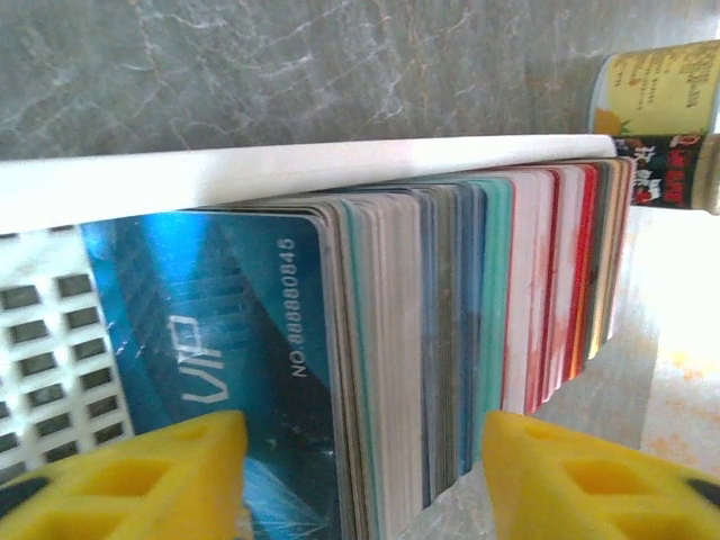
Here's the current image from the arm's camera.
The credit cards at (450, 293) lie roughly 0.037 m from the fingertips.
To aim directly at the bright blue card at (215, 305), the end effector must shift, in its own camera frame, up.
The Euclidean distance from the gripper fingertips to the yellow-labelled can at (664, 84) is 0.258 m.
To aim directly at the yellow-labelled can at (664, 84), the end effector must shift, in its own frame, up.
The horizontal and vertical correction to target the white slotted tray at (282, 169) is 0.015 m left and 0.054 m up.
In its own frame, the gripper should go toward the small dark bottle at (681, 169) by 0.148 m right and 0.024 m up.
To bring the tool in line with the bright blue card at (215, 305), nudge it left.
